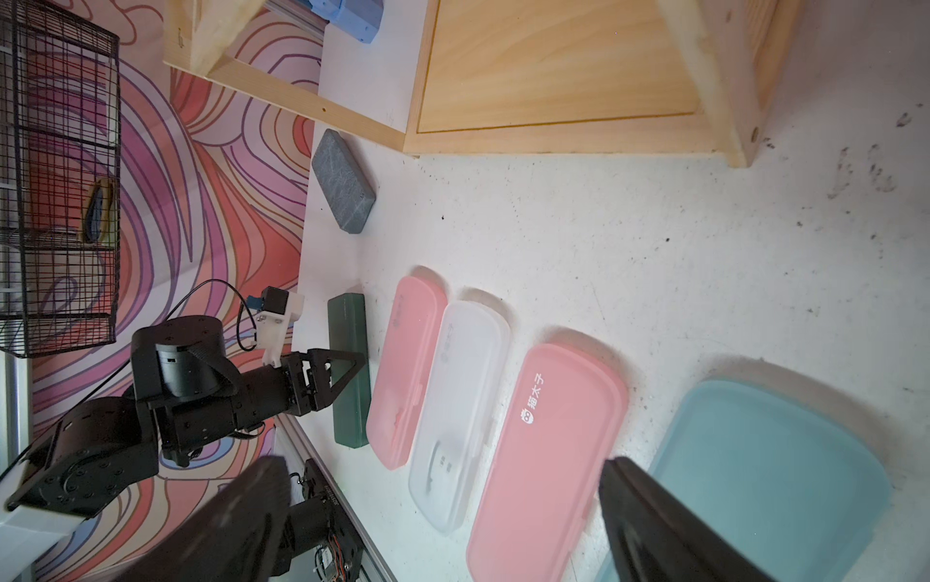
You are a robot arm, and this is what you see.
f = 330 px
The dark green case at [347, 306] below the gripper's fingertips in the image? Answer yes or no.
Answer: no
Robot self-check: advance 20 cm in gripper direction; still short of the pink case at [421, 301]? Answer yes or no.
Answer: yes
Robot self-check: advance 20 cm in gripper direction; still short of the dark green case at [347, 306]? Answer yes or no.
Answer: yes
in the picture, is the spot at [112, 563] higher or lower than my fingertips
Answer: lower
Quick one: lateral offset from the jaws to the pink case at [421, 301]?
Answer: 34 mm to the left
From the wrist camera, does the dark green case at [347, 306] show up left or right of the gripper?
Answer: left
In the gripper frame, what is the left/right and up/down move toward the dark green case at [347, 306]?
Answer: 150 mm to the left, 138 mm down
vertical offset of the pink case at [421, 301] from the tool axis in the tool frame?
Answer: 87 mm down
